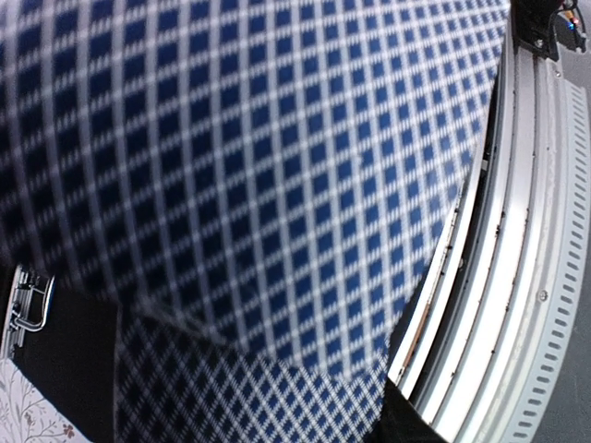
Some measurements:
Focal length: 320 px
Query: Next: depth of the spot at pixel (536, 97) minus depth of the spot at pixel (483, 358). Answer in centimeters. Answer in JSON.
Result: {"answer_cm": 5.5}
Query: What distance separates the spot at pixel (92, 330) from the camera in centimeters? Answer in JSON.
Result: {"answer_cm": 24.7}
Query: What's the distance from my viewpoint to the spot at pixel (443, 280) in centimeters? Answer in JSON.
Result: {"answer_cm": 24.3}
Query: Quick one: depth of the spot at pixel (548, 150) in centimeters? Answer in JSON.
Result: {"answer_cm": 24.8}
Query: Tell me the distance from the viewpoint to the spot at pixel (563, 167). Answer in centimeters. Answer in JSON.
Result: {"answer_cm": 24.1}
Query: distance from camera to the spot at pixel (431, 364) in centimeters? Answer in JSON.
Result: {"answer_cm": 22.4}
